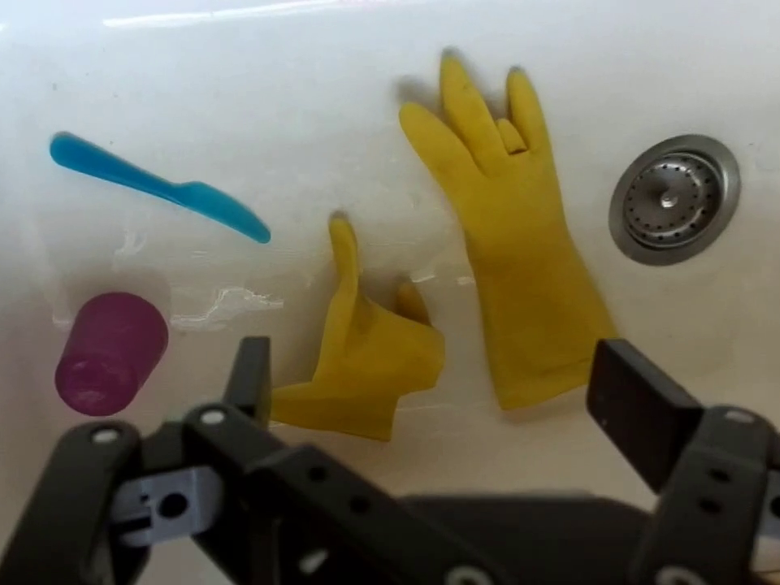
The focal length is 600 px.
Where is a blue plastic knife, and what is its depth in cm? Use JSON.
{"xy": [160, 187], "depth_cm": 45.0}
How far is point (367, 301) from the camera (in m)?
0.468
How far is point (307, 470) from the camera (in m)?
0.092
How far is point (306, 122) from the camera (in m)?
0.442
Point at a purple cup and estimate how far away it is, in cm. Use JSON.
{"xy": [112, 353], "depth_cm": 42.2}
